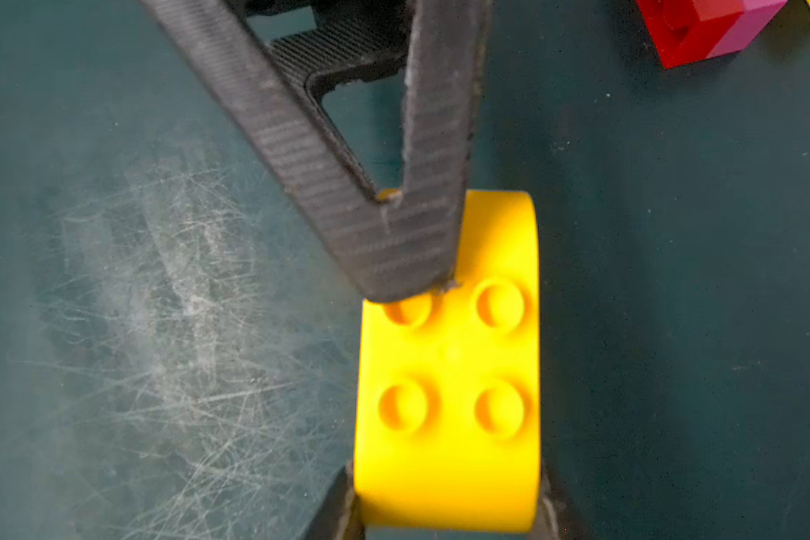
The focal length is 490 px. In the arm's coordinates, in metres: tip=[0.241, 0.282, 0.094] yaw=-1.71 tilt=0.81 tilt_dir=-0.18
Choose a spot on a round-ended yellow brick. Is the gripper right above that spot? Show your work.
Round-ended yellow brick: at (449, 393)
Where the gripper would land: (432, 497)
Offset right in the image ≈ 0.003 m
Offset up in the image ≈ 0.018 m
Image right, in the arm's axes = (cos(yaw), sin(yaw)) = (cos(-1.71), sin(-1.71)) = (-0.139, -0.990)
Image up, in the arm's axes = (-sin(yaw), cos(yaw)) = (0.990, -0.139)
Move = offset right × image right + offset up × image up = 0.003 × (-0.139, -0.990) + 0.018 × (0.990, -0.139) = (0.017, -0.005) m
Target = tip + move = (0.241, 0.282) + (0.017, -0.005) = (0.258, 0.277) m
Distance to move = √(0.017² + (-0.005)²) = 0.018 m
Lined up (within 0.02 m)? 0.018 < 0.02, so yes
